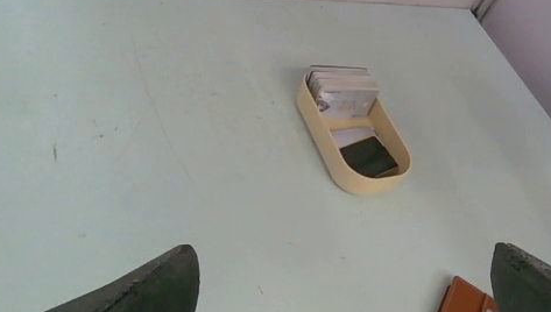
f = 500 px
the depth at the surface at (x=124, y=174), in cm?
55.2 cm

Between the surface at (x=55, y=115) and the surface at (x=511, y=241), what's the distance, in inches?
22.7 in

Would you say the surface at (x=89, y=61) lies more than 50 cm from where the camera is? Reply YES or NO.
YES

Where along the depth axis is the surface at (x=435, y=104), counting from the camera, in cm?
77.2 cm

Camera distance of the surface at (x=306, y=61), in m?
0.749 m

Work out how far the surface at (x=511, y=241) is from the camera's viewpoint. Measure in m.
0.634 m

